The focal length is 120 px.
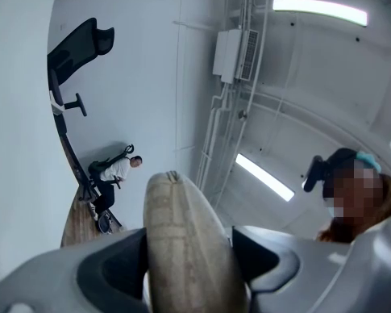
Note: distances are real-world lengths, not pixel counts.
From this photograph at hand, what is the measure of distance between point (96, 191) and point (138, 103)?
72.56 inches

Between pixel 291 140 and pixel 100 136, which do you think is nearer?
pixel 100 136

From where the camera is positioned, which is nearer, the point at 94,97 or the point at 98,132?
the point at 94,97

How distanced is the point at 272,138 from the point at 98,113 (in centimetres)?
313.0

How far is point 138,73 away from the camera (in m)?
1.582

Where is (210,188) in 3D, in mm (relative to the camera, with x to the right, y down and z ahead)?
(533, 1112, 4040)

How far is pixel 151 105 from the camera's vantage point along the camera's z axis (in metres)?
1.969

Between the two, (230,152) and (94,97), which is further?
(230,152)

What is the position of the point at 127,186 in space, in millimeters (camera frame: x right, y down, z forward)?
(-1509, 657, 2415)

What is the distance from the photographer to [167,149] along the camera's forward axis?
8.649ft

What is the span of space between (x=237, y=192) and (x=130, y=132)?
3.267m

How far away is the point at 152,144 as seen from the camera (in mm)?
2347

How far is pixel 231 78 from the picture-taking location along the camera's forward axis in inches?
73.79

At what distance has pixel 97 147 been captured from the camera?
66.38 inches

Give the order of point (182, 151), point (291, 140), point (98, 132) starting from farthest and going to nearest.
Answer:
point (182, 151)
point (291, 140)
point (98, 132)

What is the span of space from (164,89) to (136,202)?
2666 mm

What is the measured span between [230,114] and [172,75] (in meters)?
1.356

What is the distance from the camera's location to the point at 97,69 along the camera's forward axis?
1.202 metres

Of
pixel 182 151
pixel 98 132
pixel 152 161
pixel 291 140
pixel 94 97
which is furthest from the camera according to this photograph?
pixel 182 151

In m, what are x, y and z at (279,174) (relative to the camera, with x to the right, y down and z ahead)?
(1.811, 0.358, 2.336)

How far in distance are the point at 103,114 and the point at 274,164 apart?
130.01 inches

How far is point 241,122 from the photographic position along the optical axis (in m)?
2.690

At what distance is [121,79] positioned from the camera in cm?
147.8
